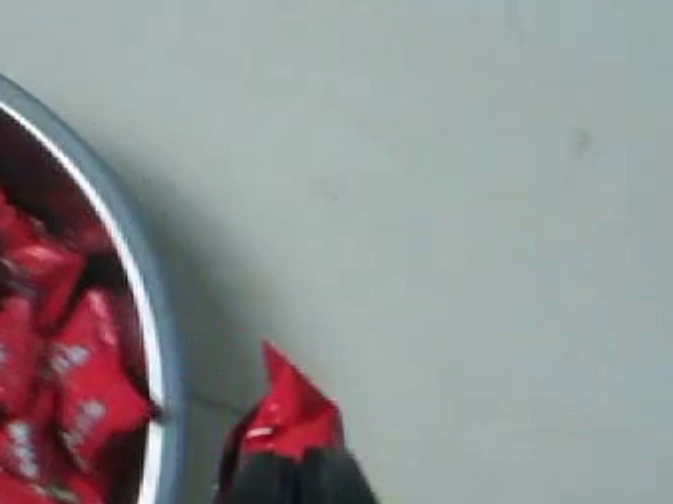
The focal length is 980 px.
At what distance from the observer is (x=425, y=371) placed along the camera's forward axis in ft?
0.94

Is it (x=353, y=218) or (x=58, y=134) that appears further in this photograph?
(x=353, y=218)

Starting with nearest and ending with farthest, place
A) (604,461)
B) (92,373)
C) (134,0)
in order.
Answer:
(92,373) < (604,461) < (134,0)

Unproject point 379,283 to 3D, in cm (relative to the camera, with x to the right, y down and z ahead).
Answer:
(1.3, 1.0, 29.3)

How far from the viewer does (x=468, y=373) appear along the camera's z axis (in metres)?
0.29

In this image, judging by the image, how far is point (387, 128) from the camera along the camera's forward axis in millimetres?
311

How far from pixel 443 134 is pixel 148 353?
126mm

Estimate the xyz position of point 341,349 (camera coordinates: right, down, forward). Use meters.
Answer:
(0.001, 0.028, 0.285)

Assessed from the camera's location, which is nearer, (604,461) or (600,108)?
(604,461)

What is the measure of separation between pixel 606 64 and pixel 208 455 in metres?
0.18

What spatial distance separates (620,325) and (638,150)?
6.0cm

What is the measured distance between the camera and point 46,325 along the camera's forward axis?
0.26m

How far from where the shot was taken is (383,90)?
0.32 m

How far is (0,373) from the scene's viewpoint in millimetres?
246

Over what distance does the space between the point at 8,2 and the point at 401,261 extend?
148 millimetres

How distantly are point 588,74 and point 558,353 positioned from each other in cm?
9.6

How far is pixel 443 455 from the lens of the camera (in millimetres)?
279

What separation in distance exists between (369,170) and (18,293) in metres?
0.11

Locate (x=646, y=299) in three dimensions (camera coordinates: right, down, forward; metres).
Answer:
(0.094, 0.015, 0.303)

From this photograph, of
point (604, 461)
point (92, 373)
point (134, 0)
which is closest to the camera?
point (92, 373)

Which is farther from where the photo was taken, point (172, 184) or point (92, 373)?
point (172, 184)

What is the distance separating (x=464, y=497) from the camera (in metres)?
0.28

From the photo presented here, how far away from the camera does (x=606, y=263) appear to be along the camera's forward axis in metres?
0.31
